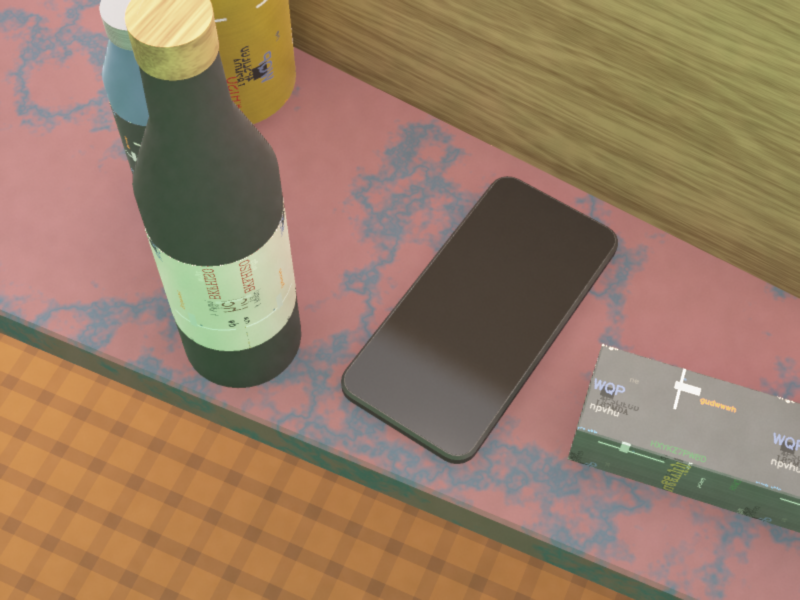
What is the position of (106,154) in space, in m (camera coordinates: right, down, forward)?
(-0.164, -0.081, 0.665)

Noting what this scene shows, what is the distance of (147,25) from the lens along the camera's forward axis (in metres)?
0.41

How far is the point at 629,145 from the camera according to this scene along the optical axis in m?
0.60

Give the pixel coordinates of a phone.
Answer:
(479, 319)

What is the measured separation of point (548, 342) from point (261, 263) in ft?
0.54

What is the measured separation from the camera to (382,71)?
2.210ft

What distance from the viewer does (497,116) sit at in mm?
646

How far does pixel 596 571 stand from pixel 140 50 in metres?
0.32

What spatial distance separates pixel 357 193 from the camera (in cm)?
65.2

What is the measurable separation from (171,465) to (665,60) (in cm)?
88.7

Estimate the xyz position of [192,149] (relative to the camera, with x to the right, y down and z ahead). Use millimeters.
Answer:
(-78, -57, 447)

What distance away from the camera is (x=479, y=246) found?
625 millimetres

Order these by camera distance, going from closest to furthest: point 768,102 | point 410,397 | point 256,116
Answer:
1. point 768,102
2. point 410,397
3. point 256,116

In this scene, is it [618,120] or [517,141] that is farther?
[517,141]

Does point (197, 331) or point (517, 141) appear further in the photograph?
point (517, 141)

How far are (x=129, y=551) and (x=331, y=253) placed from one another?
2.369 ft

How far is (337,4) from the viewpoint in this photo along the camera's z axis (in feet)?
2.13

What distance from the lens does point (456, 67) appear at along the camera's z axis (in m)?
0.63
